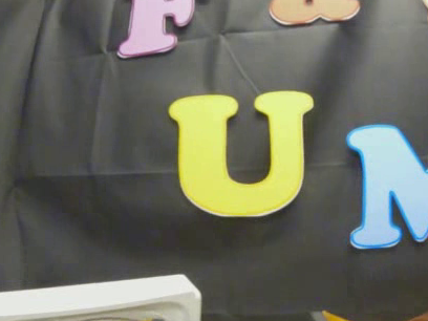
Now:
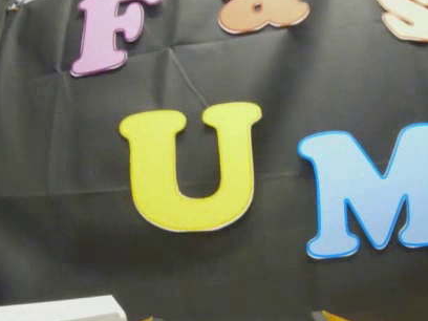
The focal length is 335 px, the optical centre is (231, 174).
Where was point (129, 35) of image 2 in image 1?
[179, 20]
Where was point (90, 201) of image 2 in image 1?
[134, 183]
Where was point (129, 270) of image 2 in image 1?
[171, 254]
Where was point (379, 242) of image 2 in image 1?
[419, 235]
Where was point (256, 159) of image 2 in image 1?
[306, 148]
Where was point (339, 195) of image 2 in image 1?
[384, 187]
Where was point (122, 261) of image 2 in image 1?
[163, 245]
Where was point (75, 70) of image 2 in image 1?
[122, 52]
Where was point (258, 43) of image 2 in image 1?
[309, 35]
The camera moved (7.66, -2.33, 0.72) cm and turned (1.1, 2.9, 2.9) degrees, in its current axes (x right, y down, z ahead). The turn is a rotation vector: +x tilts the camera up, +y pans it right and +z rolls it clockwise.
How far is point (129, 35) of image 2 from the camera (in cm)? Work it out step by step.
Match in image 1: (179, 20)
Lens distortion: too large to triangulate
Depth ≈ 87.6 cm
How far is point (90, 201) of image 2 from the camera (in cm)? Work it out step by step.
Match in image 1: (134, 183)
Lens distortion: too large to triangulate
Depth ≈ 79.9 cm
